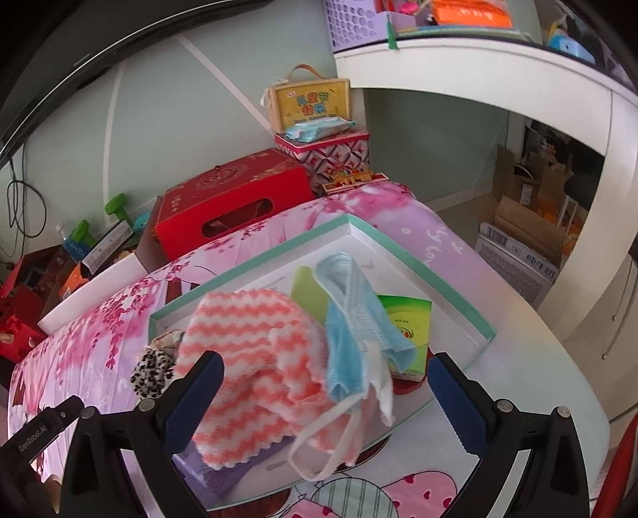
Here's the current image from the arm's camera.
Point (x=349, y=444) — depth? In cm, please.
11.5 centimetres.
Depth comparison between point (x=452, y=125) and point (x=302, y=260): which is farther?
Point (x=452, y=125).
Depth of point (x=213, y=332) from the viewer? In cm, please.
17.3 centimetres.
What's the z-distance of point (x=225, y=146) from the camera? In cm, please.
58.1 centimetres.
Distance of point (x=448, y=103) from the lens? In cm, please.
75.0 centimetres.
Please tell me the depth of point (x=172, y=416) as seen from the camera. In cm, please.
6.0 centimetres.
